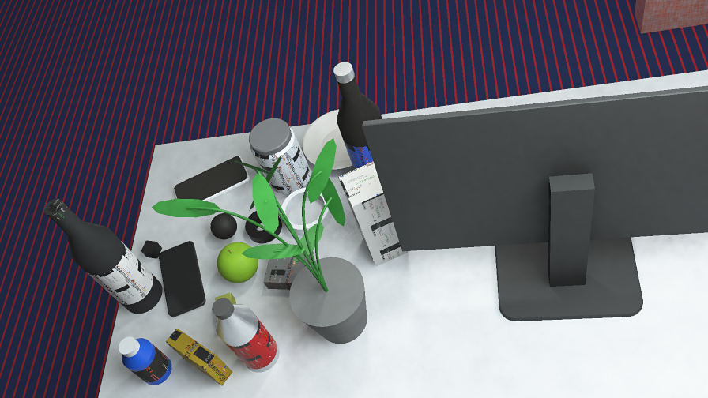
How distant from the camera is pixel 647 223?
1015mm

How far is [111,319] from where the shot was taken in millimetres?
2302

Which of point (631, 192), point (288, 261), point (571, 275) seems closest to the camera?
point (631, 192)

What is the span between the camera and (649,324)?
3.525 feet

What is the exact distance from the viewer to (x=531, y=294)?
1134 mm

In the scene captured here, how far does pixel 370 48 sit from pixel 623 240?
1776 millimetres

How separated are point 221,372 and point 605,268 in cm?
64.7

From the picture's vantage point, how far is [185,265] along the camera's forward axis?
4.331 ft

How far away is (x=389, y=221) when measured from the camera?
114.9cm

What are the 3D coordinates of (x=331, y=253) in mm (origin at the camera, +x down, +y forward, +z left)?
(98, 1275, 41)

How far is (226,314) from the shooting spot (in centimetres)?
103.5

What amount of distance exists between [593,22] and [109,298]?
197.3 centimetres

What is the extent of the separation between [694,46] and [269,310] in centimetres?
190.5

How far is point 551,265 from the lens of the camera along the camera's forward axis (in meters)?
1.08

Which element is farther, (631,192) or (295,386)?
(295,386)

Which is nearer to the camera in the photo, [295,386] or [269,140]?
[295,386]

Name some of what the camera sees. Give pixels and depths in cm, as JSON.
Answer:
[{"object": "bottle", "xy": [107, 260], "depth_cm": 115.4}, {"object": "phone", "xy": [182, 279], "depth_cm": 130.4}, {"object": "jar", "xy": [275, 144], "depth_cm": 126.5}]

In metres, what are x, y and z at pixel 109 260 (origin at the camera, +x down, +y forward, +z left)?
(0.101, 1.157, 0.403)
